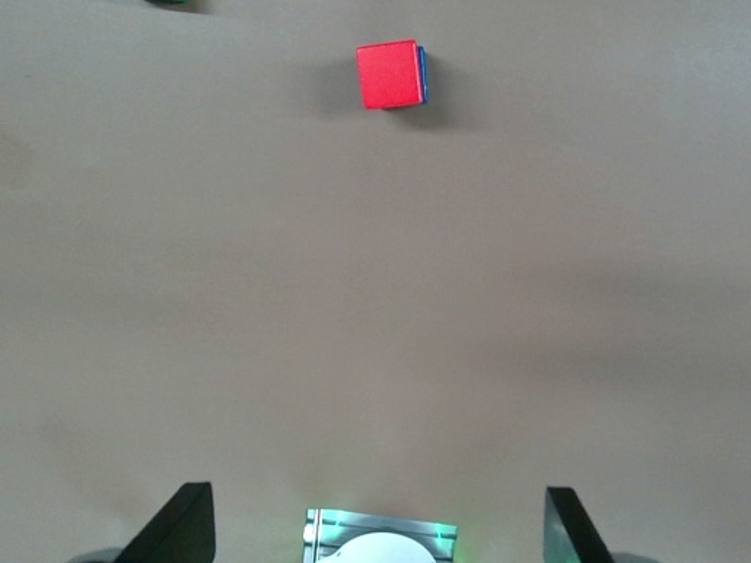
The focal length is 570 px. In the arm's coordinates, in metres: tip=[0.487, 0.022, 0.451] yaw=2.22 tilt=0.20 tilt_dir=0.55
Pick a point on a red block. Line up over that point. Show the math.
Red block: at (391, 67)
Spot straight below the gripper: (415, 220)
Gap right in the picture ≈ -0.015 m
Gap up in the picture ≈ 0.144 m
Picture right, in the arm's axes = (cos(yaw), sin(yaw)) = (cos(2.22), sin(2.22)) = (-0.605, 0.797)
Picture up, in the arm's axes = (-sin(yaw), cos(yaw)) = (-0.797, -0.605)
Move = gap right · picture right + gap up · picture up = -0.015 · (-0.605, 0.797) + 0.144 · (-0.797, -0.605) = (-0.106, -0.099) m
Goal = tip + move = (0.487, 0.022) + (-0.106, -0.099) = (0.381, -0.077) m
Distance to move = √((-0.106)² + (-0.099)²) = 0.145 m
Lined up before moving (within 0.02 m)? 0.145 ≥ 0.02, so no
